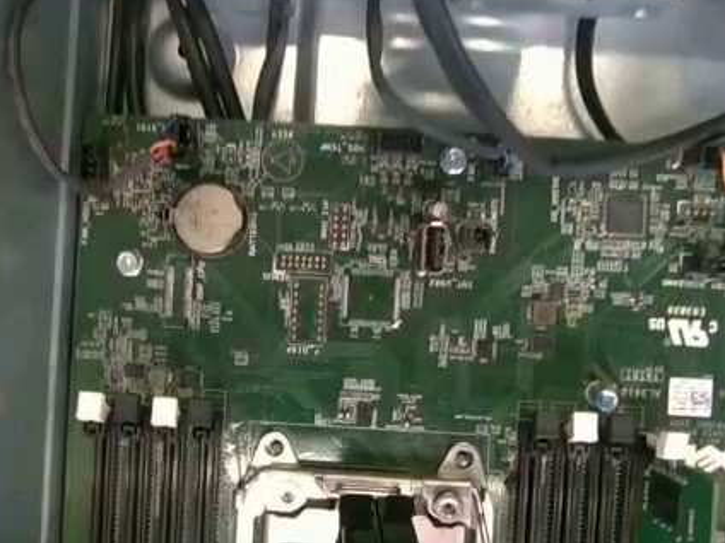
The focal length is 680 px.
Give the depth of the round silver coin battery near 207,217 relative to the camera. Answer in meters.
roughly 0.194 m

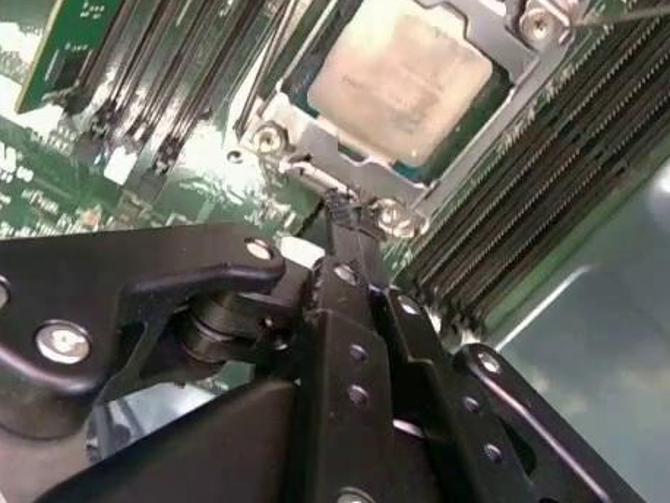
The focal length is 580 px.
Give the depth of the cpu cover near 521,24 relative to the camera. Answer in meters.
roughly 0.167 m

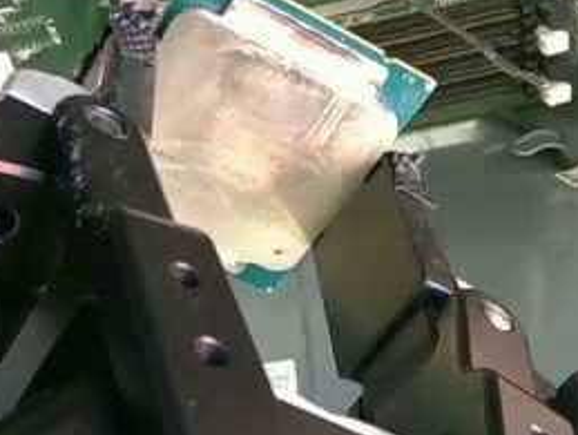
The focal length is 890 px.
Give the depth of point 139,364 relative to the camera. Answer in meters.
roughly 0.075 m

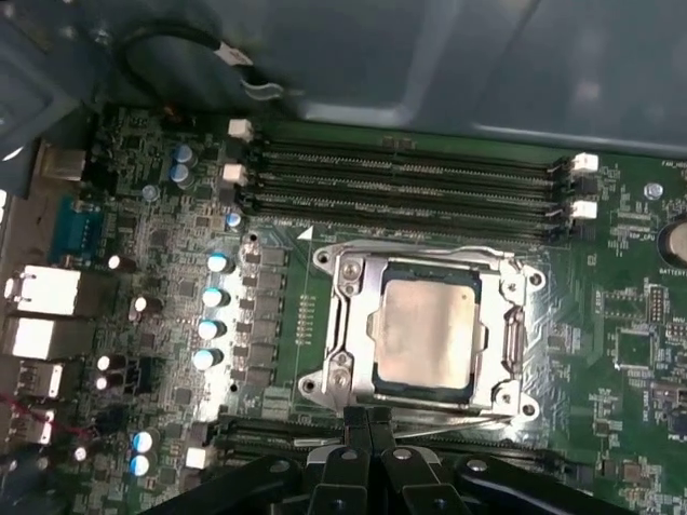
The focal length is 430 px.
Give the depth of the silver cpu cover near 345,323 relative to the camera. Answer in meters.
roughly 0.182 m

